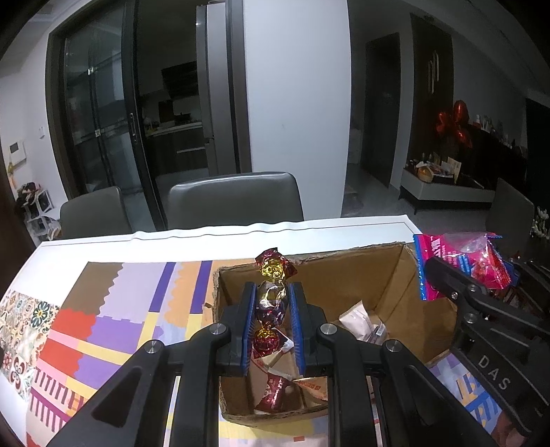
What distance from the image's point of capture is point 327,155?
1256 mm

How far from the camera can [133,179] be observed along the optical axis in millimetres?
1348

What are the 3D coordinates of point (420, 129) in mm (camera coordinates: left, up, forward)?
(-1614, 1068, 1834)

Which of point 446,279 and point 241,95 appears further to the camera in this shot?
point 241,95

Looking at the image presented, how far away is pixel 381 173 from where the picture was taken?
2.723 metres

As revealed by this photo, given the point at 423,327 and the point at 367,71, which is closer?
the point at 423,327

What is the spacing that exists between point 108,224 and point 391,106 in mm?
2997

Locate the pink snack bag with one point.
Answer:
(478,258)

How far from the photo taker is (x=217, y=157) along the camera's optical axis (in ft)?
4.682

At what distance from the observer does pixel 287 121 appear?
1125 mm

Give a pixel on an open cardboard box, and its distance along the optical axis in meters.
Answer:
(387, 272), 0.263 meters

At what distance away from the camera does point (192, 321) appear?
31.8cm

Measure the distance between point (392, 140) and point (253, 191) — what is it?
2.538 metres

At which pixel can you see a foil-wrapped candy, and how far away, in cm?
[273, 297], 11.1 cm

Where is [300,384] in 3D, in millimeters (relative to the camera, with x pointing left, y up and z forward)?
(-30, -189, 201)

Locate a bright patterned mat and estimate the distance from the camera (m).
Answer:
(110, 311), 0.316 m

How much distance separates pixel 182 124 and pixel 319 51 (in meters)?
2.660

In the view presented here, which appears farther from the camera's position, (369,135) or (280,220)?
(369,135)

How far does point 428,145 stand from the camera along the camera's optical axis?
6.286ft

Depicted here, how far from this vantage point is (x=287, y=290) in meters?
0.116

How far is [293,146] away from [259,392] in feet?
3.953
